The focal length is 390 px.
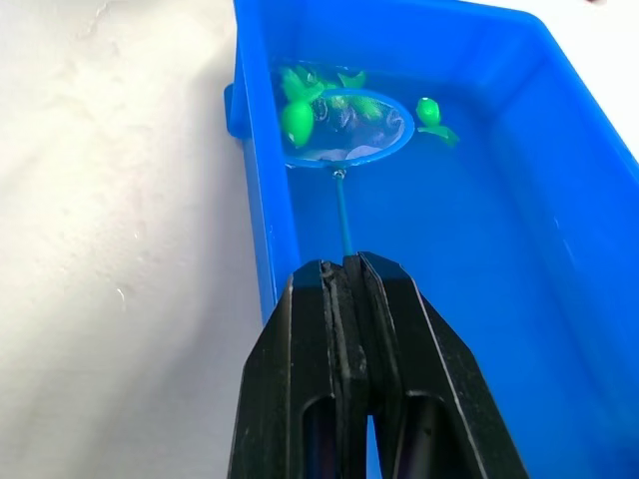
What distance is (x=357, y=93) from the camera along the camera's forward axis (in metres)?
0.203

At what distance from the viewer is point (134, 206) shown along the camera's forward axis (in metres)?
0.201

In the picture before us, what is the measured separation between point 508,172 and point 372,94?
113 mm

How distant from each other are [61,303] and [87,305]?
0.42 inches

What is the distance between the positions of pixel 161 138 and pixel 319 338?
20.1cm

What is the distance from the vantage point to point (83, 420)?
152 mm

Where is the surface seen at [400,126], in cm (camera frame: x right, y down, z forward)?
(4.1, -5.5, 19.5)

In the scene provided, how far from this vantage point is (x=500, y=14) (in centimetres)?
23.2

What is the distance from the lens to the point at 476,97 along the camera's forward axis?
0.904 ft

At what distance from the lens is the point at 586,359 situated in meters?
0.210

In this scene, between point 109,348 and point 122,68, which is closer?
point 109,348

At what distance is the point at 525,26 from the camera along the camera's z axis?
238 mm

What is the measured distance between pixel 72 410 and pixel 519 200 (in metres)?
0.259

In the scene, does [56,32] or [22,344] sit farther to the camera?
[56,32]

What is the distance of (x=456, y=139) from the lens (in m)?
0.257

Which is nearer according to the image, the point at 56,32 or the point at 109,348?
the point at 109,348

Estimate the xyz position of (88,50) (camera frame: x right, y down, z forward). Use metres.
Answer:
(-0.150, -0.121, 0.251)

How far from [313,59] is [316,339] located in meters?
0.204

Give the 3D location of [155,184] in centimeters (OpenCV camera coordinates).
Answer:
(-8.8, -2.8, 21.0)

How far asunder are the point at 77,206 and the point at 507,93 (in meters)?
0.271

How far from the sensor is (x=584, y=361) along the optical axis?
8.25 inches
